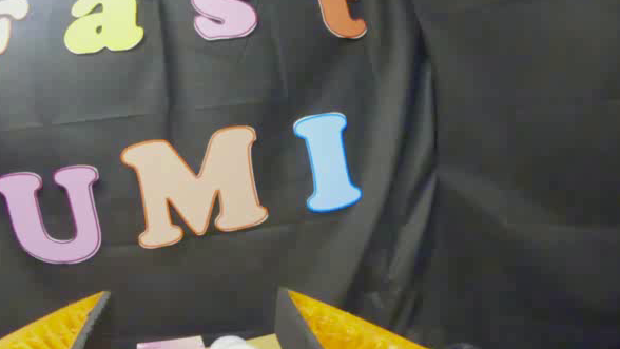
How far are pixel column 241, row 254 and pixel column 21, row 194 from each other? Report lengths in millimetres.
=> 652
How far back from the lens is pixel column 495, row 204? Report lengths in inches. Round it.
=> 39
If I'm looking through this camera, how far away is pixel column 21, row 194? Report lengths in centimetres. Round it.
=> 69
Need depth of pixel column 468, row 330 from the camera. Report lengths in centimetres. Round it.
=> 99
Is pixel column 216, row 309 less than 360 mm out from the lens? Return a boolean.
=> false
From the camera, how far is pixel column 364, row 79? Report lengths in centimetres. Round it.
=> 112
